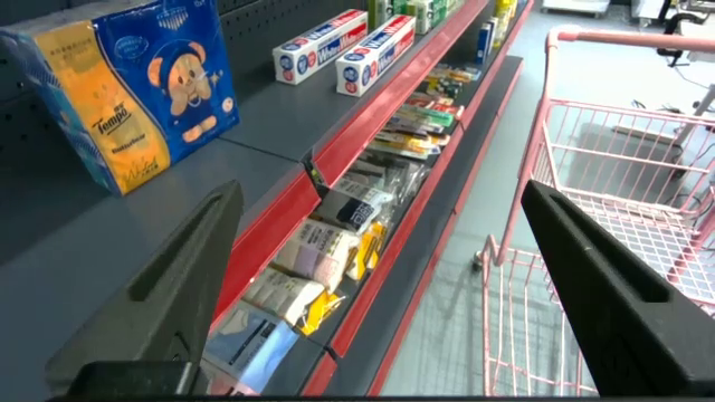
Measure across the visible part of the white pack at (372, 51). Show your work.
Real size ≈ 5.1 cm
Opposite edges: (362, 41), (388, 67)
Size in the image = √((388 - 362)² + (67 - 41)²) = 37 px
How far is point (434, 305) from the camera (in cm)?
126.4
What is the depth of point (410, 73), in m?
0.559
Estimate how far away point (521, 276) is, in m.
1.362
